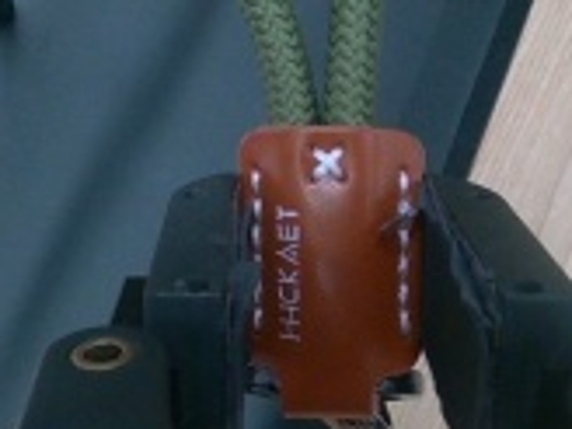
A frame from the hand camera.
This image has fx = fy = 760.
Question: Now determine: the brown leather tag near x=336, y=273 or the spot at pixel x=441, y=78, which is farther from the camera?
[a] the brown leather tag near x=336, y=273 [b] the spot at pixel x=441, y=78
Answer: b

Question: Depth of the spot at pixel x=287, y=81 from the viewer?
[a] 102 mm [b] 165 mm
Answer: a

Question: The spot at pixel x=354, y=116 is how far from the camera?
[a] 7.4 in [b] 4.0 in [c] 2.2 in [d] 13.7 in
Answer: b

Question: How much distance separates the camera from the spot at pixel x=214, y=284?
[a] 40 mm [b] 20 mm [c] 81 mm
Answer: c

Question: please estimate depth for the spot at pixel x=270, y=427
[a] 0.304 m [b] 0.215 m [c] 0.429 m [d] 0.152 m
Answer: b

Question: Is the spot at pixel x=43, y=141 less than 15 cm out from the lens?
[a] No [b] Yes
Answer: a

